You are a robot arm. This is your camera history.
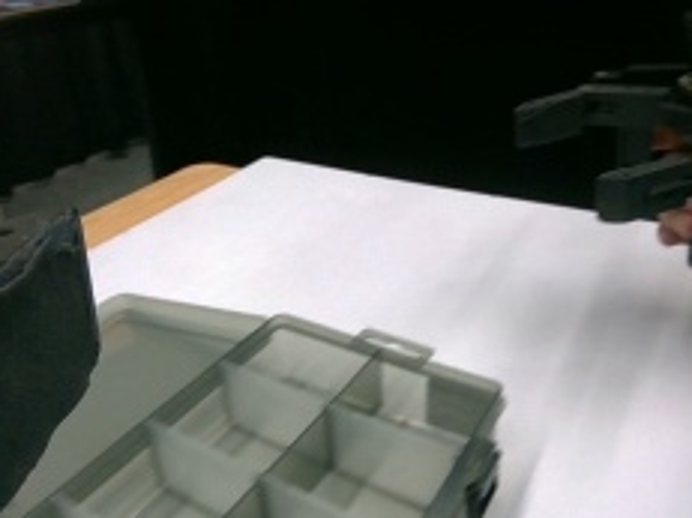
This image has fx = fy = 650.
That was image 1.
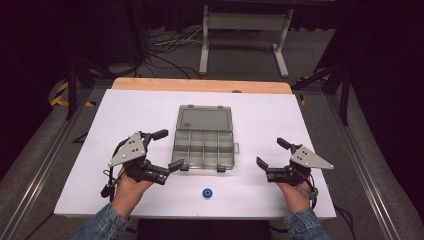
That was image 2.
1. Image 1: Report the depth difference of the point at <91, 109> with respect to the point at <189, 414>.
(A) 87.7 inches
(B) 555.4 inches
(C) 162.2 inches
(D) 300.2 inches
(A) 87.7 inches
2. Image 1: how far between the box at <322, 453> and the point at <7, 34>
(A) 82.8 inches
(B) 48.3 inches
(B) 48.3 inches
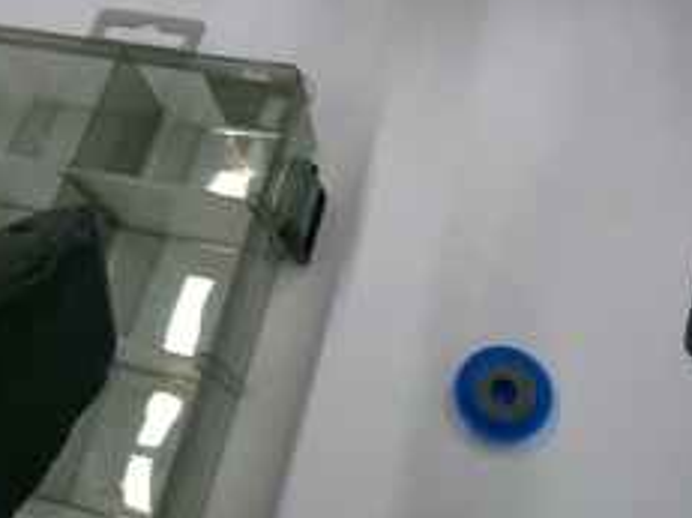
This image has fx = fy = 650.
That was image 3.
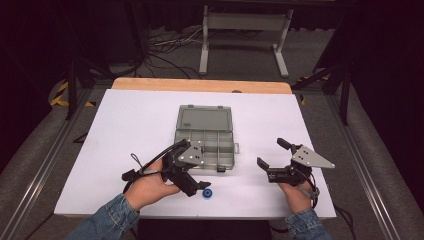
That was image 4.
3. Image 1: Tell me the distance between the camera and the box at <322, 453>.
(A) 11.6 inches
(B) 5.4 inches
(A) 11.6 inches
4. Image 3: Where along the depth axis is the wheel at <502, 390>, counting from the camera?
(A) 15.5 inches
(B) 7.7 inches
(B) 7.7 inches
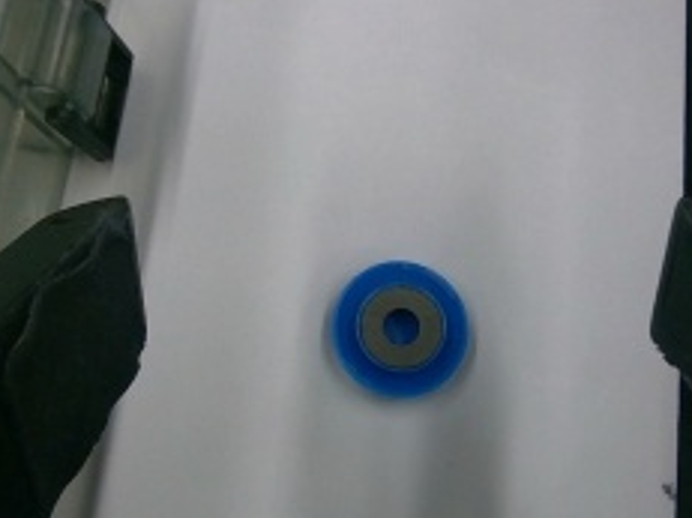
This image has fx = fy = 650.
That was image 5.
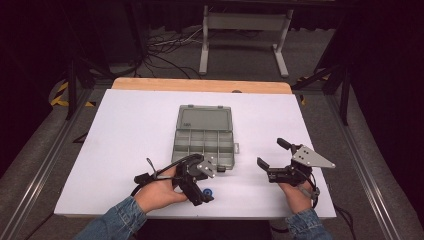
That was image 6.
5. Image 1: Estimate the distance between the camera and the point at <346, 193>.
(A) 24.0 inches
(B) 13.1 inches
(A) 24.0 inches
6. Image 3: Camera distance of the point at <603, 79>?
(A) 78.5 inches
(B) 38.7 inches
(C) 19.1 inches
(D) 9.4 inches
(D) 9.4 inches
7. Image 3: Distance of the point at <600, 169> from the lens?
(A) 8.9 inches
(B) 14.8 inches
(A) 8.9 inches
